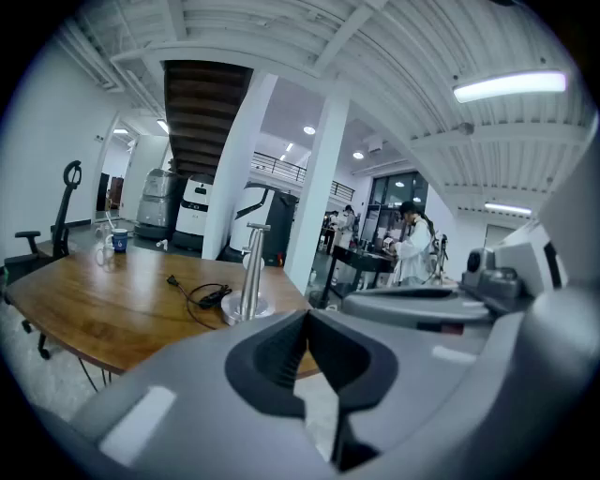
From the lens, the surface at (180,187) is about 162.1cm away.
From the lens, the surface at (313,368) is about 22.8cm away.
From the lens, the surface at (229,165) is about 111.6cm away.
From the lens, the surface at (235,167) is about 143.9cm away.
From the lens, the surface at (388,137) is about 157.1cm away.
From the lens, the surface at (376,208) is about 633.4cm away.
